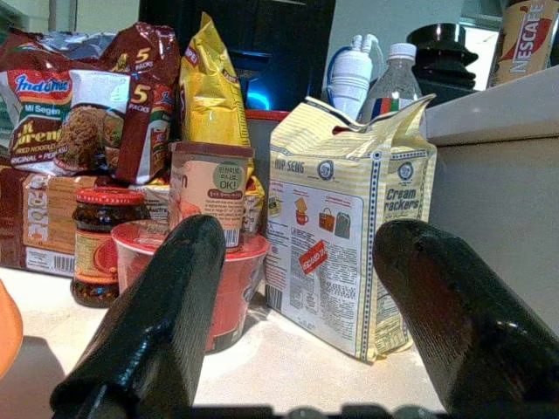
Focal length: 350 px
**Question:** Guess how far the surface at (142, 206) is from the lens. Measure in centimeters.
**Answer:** 33.8 cm.

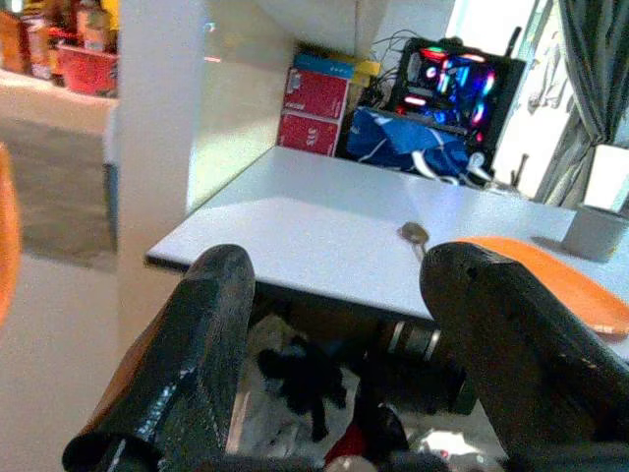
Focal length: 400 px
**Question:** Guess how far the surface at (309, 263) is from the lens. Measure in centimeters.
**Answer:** 44.5 cm.

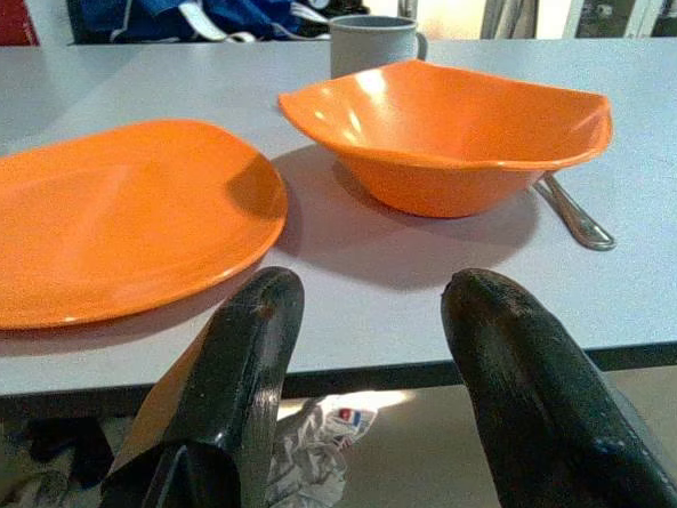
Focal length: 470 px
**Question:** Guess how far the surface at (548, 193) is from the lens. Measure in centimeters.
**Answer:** 30.7 cm.

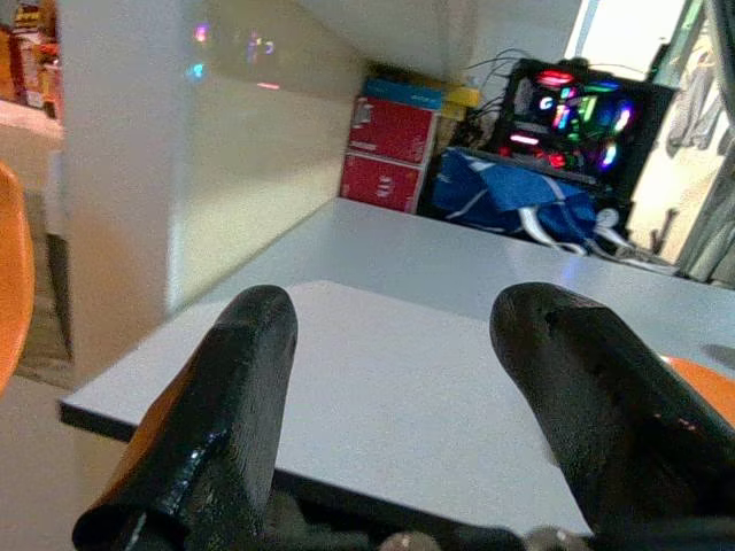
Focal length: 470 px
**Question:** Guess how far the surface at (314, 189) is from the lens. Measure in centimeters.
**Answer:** 75.3 cm.

